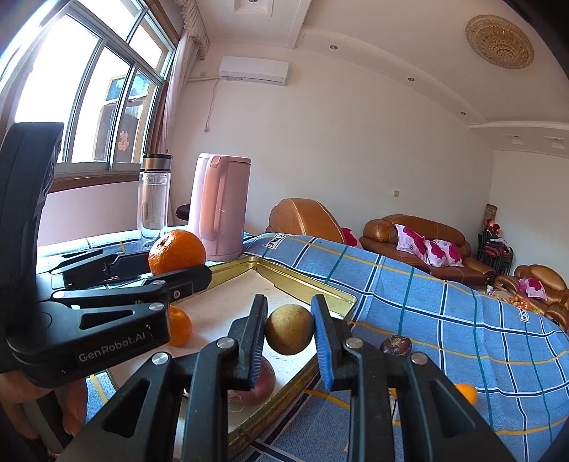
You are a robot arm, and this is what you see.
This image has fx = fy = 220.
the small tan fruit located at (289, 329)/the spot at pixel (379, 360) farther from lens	the small tan fruit located at (289, 329)
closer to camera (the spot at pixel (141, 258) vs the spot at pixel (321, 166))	the spot at pixel (141, 258)
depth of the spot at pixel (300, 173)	2456 millimeters
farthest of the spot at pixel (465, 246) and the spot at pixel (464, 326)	the spot at pixel (465, 246)
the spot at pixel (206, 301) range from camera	287 millimeters
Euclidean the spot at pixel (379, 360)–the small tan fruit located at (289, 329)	46 millimeters
